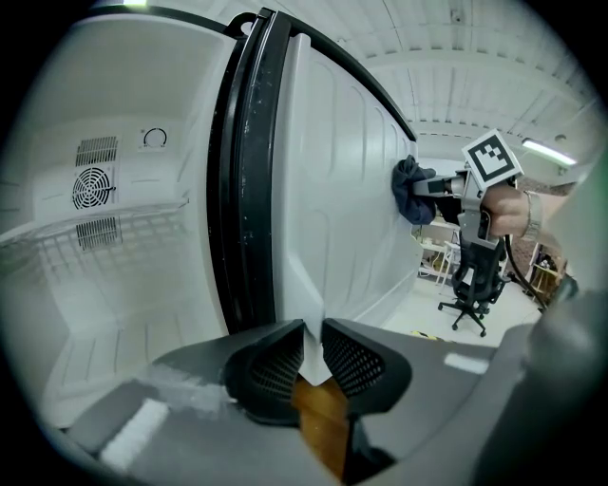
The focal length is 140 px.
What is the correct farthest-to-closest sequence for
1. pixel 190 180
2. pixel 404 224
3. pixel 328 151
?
pixel 404 224, pixel 328 151, pixel 190 180

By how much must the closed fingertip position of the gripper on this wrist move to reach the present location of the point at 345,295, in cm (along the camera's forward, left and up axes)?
(10.1, -4.7, -2.1)

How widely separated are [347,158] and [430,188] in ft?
0.543

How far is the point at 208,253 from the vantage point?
11.9 centimetres

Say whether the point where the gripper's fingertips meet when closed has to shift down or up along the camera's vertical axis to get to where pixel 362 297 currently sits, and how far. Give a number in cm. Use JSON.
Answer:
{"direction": "down", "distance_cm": 3.8}

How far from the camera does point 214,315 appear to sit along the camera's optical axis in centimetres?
13.5

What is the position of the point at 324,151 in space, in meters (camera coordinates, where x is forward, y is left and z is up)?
(0.127, -0.015, 0.096)

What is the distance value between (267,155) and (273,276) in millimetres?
94

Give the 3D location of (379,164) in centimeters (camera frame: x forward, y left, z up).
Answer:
(19.3, -11.0, 12.9)

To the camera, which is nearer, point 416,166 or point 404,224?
point 416,166

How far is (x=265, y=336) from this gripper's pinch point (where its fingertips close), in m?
0.052

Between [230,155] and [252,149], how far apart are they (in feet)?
0.050

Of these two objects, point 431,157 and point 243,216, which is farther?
point 431,157

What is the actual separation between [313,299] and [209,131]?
170mm

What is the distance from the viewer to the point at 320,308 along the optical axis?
10.3 centimetres

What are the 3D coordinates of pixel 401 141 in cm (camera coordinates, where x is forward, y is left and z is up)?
(23.0, -19.3, 22.2)

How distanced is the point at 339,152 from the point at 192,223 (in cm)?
16.7

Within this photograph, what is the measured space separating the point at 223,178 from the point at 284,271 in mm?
80

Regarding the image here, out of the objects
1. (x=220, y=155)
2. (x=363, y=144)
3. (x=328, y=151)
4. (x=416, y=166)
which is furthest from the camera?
(x=416, y=166)

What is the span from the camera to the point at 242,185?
0.269 feet

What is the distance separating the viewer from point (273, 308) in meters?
0.133

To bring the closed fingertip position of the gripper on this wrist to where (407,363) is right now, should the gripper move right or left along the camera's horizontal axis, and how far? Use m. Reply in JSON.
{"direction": "right", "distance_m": 0.030}

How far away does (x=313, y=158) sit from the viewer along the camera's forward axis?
0.122 metres

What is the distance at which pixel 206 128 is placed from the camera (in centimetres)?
8.8

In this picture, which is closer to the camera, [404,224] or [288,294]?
[288,294]

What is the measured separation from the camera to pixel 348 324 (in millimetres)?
89

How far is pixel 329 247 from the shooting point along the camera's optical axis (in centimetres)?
16.3
